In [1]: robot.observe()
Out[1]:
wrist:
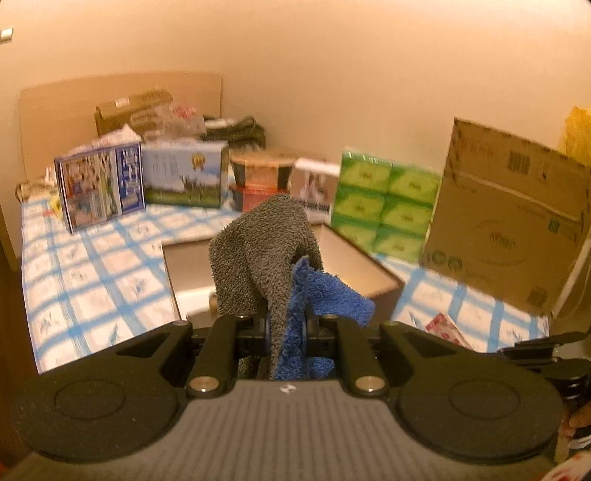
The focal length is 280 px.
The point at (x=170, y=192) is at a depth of 0.847 m.
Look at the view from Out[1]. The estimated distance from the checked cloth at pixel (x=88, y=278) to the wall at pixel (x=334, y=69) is 1.320 m.
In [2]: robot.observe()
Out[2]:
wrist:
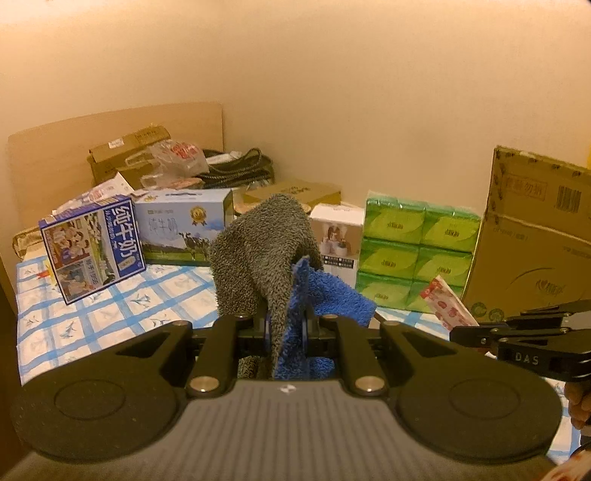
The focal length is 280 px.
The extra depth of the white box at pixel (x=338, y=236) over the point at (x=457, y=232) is 0.123 m.
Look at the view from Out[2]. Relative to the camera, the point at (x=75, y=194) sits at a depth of 1.052 m.
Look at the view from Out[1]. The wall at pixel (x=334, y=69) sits 1.191 m from the camera.
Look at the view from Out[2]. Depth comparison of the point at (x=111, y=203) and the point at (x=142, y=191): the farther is the point at (x=142, y=191).
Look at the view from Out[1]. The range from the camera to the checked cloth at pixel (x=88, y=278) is 0.491 m.
